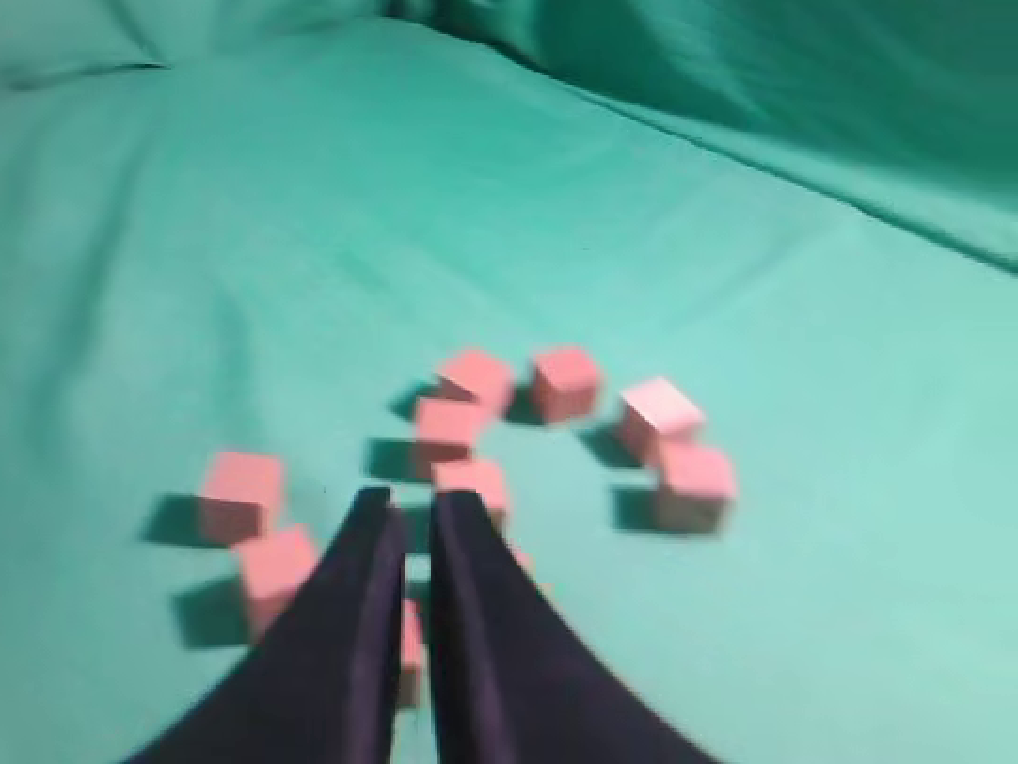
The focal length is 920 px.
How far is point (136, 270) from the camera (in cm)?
62.1
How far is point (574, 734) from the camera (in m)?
0.068
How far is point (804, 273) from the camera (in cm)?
63.0
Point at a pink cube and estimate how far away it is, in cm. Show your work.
Location: (241, 490)
Edge pixels: (200, 498), (281, 498)
Span in pixels = 281 - 200 = 81 px
Real span: about 3.6 cm
Depth = focal length * real span / span in pixels = 920 * 3.6 / 81 = 40.9 cm
